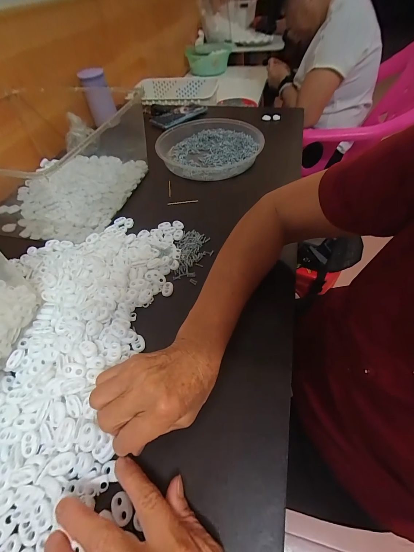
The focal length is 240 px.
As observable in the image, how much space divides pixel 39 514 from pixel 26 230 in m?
0.407

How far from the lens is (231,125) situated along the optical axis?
1.960 feet

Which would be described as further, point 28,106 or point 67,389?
point 28,106

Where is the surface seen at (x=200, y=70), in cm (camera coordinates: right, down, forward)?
(-3.4, -109.5, 130.5)

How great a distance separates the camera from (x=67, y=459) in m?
0.219

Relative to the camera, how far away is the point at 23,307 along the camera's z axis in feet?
0.934

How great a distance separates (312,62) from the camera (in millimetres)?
850

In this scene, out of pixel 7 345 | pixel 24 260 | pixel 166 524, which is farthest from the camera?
pixel 24 260

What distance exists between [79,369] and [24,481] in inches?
3.81

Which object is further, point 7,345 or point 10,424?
point 7,345

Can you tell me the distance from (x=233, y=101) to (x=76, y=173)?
88.1 cm

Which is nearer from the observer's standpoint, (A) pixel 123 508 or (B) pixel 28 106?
(A) pixel 123 508

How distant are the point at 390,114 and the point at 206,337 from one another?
1.334 metres

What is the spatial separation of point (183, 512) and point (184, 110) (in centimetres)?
86.6

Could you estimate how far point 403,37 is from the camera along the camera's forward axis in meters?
0.945

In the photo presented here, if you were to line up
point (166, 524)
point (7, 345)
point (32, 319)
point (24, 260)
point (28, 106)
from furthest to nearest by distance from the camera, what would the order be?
point (28, 106) > point (24, 260) > point (32, 319) > point (7, 345) > point (166, 524)

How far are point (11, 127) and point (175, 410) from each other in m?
0.673

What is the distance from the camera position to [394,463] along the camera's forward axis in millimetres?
240

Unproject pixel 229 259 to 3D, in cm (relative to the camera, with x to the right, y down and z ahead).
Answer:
(2.6, -2.0, 28.4)

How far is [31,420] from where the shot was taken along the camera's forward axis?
0.777 feet

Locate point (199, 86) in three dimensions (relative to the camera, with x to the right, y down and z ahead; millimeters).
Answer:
(-27, -729, 943)

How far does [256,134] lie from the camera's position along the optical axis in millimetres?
557

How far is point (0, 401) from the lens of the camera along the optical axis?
252mm
